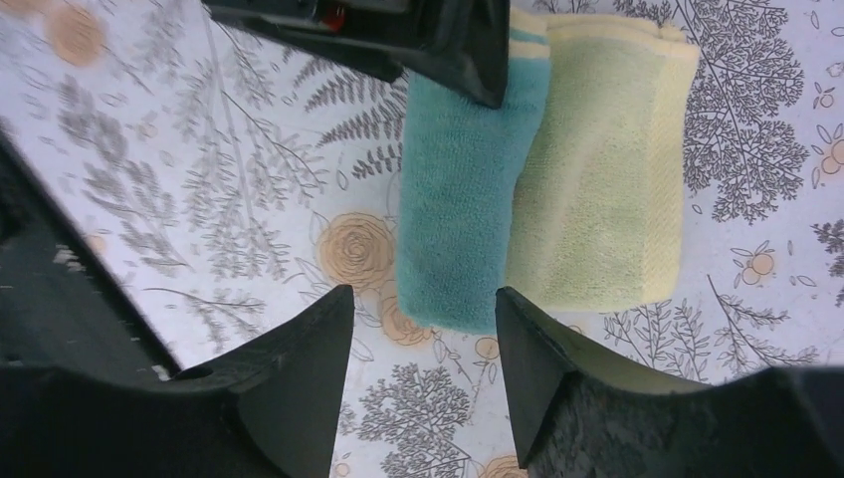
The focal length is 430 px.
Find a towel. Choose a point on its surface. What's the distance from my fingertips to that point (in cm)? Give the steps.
Where the fingertips would meet: at (423, 294), depth ≈ 14.9 cm
Towel: at (467, 139), depth ≈ 16.8 cm
Forward = object depth − fingertip depth = 16.8 − 14.9 = 1.9 cm
Right of the fingertips ≈ 1.7 cm
Down from the fingertips ≈ -5.8 cm
Total distance = √(forward² + right² + down²) = √(1.9² + 1.7² + (-5.8)²) = 6.3 cm
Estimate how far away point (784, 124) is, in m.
0.195
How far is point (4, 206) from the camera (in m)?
0.218
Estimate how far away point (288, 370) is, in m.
0.081
